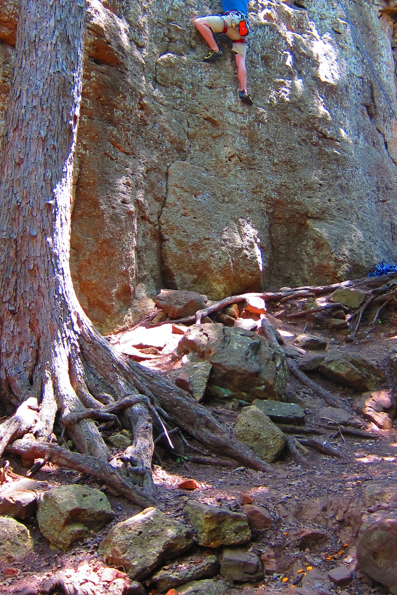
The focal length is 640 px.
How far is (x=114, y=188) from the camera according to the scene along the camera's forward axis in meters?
6.62

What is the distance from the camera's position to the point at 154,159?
7021 mm

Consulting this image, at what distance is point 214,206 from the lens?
7.37 m

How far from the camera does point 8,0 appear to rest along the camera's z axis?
597 cm

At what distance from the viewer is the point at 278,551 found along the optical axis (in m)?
3.52

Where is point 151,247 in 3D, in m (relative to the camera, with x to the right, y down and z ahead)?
(-0.51, -0.56, 7.01)

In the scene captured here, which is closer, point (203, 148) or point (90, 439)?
point (90, 439)

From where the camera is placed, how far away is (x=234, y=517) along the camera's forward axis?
3487 mm

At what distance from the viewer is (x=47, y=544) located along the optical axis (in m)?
3.49

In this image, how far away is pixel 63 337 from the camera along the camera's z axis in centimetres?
446

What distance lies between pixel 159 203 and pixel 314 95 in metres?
3.09

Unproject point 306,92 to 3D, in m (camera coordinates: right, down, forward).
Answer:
(1.48, -2.81, 8.47)

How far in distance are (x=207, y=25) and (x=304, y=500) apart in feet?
19.1

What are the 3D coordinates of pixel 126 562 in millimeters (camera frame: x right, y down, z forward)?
(-344, 1271, 3229)

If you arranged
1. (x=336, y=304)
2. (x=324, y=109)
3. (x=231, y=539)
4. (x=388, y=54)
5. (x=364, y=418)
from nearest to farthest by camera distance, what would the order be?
(x=231, y=539)
(x=364, y=418)
(x=336, y=304)
(x=324, y=109)
(x=388, y=54)

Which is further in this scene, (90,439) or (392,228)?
(392,228)

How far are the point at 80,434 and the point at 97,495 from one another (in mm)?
516

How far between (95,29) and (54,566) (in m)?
5.23

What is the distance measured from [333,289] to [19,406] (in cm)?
446

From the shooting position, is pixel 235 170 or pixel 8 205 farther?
pixel 235 170

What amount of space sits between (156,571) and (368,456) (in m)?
2.04

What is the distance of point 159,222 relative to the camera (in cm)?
703

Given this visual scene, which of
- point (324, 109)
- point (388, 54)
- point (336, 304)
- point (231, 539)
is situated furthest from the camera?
point (388, 54)
